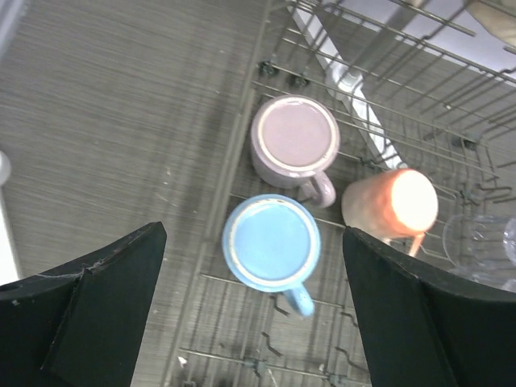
Q1. Determine if the end effector, advanced 0.063 m along its pointing direction, would still be short of the blue mug at (271, 237).
A1. Yes

Q2. Which way should the end effector shift to line up with the blue mug at (271, 237), left or right? Tell me briefly.
A2. Right, as far as I can tell.

